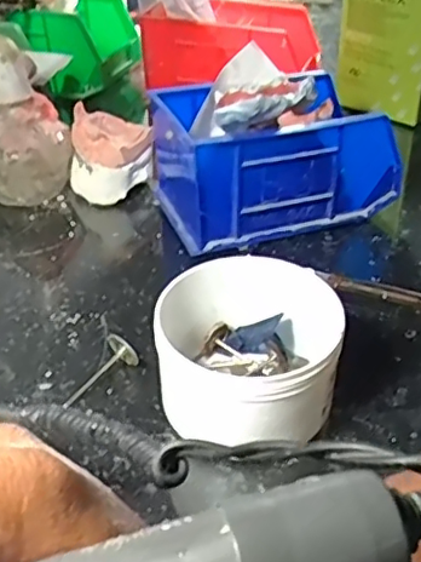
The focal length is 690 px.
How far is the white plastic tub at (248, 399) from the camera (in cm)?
35.8
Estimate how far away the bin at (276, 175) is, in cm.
53.2
